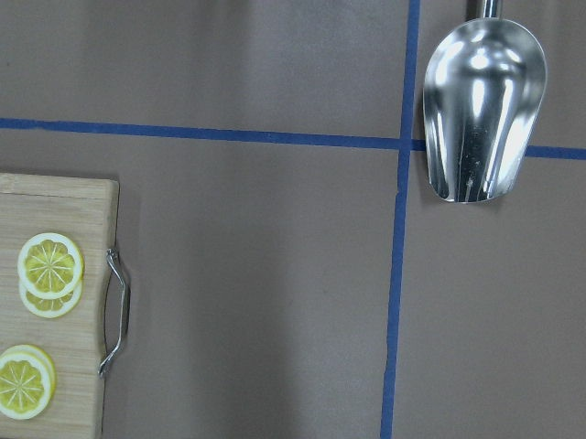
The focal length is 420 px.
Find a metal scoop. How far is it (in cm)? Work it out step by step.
Position in the image: (481, 111)
Edge pixels: (445, 200), (506, 19)
Size in the image = sqrt((506 - 445)^2 + (200 - 19)^2) = 191 px
Physical size ≈ 15.7 cm
Depth = focal length * physical size / size in the image = 420 * 15.7 / 191 = 34.5 cm
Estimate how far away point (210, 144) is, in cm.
39.4
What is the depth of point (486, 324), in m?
0.377
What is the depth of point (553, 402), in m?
0.373
